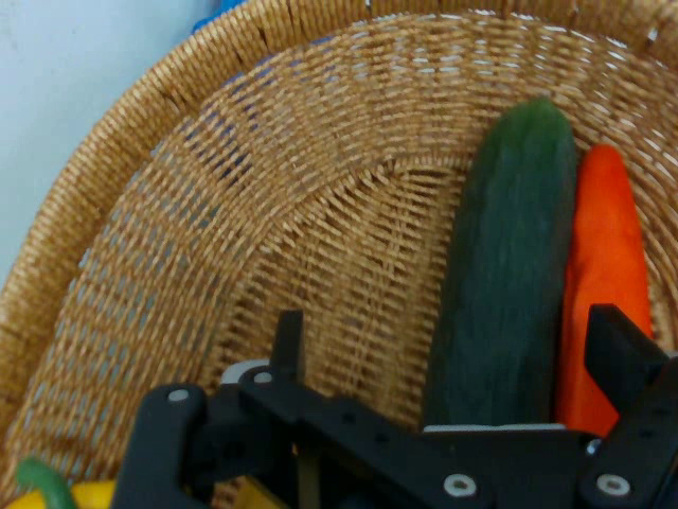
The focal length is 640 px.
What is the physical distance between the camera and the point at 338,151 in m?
0.280

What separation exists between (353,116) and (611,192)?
4.26 inches

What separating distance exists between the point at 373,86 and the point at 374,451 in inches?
7.56

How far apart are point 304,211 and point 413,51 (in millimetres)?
81

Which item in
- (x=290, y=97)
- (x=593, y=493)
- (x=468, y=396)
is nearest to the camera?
(x=593, y=493)

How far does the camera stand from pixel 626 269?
0.217 meters

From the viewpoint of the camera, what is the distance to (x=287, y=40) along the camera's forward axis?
245mm

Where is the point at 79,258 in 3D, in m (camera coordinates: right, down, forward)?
(-0.095, 0.002, 0.236)

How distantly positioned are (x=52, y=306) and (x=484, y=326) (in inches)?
5.92

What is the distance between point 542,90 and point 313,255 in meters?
0.115

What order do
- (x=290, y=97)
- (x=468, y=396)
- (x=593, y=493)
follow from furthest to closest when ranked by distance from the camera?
(x=290, y=97) > (x=468, y=396) > (x=593, y=493)

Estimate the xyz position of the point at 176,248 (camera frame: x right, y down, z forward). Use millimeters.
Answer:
(-68, -2, 267)

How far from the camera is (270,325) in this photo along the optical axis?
273mm

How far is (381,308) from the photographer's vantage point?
267 mm

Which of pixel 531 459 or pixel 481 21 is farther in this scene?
pixel 481 21

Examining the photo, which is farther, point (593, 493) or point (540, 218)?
point (540, 218)

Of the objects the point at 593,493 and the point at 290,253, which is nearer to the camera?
the point at 593,493

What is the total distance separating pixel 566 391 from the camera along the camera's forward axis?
0.206 metres

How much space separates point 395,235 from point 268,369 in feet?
0.473

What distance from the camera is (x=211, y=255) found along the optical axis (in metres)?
0.274

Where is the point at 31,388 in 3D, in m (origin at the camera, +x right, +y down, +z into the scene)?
(-0.106, 0.047, 0.223)

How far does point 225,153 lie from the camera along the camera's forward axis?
0.870ft

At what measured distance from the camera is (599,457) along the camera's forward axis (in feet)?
0.328
